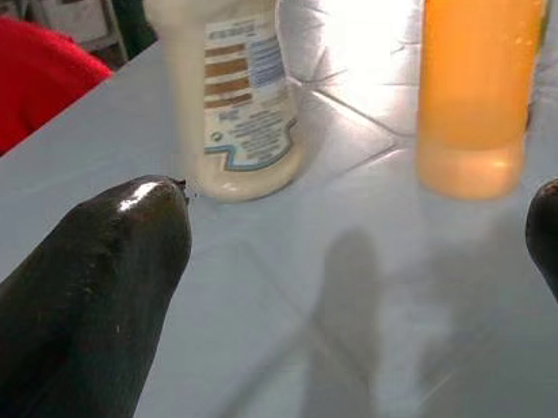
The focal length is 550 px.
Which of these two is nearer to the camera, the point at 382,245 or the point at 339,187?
the point at 382,245

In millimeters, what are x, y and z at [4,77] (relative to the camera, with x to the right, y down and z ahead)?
(-417, -202, 871)

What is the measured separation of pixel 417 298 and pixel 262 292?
58 mm

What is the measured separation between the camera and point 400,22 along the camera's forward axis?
0.48 m

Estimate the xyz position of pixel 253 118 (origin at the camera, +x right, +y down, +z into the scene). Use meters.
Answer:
(-0.011, -0.040, 0.242)

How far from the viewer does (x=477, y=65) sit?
0.695 ft

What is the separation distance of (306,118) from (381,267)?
146mm

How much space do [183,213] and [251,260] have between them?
12.7 centimetres

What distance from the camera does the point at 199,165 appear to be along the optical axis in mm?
250

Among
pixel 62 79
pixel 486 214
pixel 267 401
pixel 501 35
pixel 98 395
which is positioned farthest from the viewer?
pixel 62 79

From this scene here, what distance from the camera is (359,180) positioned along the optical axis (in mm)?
270

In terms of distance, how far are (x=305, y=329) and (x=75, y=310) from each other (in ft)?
0.45

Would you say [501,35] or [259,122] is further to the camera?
[259,122]

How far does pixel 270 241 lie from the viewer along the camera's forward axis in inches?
9.34

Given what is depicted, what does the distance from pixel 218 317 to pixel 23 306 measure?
14.2 cm

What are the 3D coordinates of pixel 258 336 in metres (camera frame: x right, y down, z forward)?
(-0.007, 0.044, 0.195)

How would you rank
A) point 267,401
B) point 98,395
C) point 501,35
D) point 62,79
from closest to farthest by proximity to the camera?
point 98,395
point 267,401
point 501,35
point 62,79

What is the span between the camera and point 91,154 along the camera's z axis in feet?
1.07

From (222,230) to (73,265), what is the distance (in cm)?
17.8

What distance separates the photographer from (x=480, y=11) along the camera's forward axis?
0.20 metres

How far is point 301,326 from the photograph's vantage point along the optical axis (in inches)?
7.70

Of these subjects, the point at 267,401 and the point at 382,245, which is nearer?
the point at 267,401

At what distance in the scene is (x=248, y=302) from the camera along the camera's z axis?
20.8 centimetres
